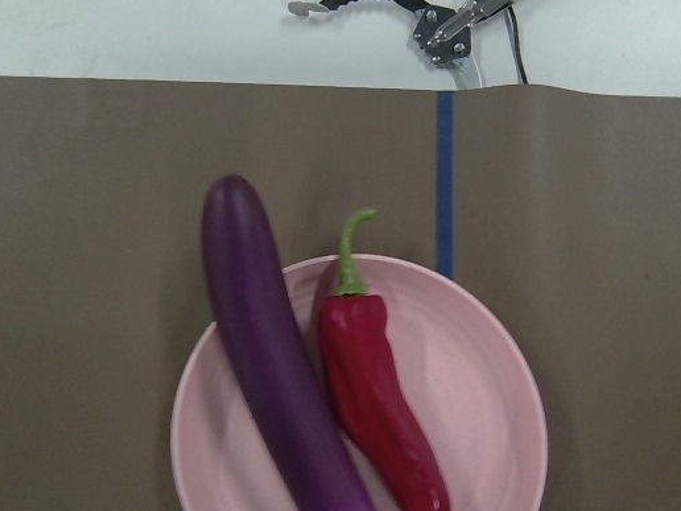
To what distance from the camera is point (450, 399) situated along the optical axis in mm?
348

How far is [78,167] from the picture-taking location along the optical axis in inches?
15.67

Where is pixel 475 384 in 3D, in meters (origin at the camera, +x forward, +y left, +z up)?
(0.347, -0.077, -0.074)

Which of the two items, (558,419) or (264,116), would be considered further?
(264,116)

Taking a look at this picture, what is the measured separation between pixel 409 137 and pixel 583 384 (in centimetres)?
18.2

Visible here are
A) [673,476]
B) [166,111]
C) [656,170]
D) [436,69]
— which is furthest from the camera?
[436,69]

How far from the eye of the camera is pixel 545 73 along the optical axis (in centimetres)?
49.9

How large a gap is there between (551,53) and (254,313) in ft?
1.159

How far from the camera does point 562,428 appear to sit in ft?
1.140

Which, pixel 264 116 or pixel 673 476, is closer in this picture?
pixel 673 476

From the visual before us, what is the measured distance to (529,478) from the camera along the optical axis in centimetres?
32.0

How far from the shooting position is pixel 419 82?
506 millimetres

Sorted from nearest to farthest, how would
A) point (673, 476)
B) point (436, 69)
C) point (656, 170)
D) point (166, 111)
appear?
point (673, 476) < point (656, 170) < point (166, 111) < point (436, 69)

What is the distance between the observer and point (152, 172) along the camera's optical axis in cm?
39.4

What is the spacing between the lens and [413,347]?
356 millimetres

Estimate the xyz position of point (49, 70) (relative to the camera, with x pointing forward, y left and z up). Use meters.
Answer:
(0.527, 0.246, 0.156)

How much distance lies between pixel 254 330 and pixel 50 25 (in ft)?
1.276

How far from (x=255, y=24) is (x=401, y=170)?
0.229m

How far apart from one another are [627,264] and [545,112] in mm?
106

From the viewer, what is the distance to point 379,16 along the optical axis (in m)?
0.517

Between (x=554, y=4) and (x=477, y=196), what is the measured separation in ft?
0.784

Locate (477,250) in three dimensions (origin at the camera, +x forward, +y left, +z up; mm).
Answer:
(370, -83, 3)

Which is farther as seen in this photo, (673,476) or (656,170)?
(656,170)
